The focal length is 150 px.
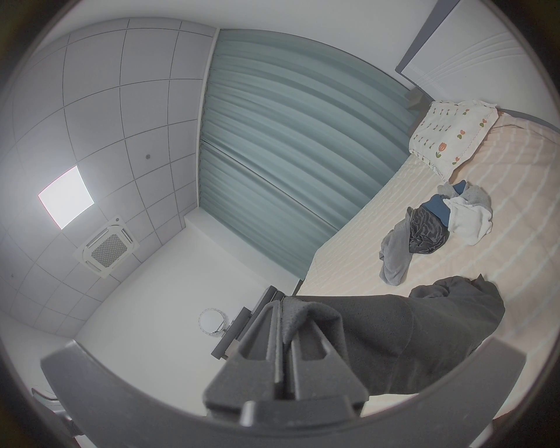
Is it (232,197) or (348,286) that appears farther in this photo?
(232,197)

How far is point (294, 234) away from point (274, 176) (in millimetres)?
941

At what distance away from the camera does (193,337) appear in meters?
2.103

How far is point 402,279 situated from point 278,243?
2290mm

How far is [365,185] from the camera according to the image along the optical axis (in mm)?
1449

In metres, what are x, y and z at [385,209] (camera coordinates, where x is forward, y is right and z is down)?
(0.889, 0.719, -0.101)

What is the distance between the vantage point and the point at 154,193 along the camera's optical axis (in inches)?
77.61

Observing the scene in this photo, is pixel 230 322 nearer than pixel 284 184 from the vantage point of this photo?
No

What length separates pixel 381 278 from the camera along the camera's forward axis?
545 mm

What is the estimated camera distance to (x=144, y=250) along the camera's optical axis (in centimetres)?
236.1

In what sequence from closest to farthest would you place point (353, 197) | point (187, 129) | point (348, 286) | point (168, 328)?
point (348, 286), point (353, 197), point (187, 129), point (168, 328)

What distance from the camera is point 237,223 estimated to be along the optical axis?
295.8 centimetres

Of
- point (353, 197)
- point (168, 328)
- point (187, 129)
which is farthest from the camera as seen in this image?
point (168, 328)

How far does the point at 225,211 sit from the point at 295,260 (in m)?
1.667

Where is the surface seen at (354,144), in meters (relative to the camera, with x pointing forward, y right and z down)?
(1.277, 0.737, -0.778)

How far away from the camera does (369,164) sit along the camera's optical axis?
131.0 cm

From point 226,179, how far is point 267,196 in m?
0.803

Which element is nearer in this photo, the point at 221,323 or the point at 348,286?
the point at 348,286

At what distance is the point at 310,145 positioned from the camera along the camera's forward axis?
1485 millimetres

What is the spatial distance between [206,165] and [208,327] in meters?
2.927

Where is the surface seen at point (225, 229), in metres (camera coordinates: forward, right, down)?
(3.205, -1.188, 0.106)

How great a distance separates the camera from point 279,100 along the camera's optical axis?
4.357ft

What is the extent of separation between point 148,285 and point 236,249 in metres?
2.012
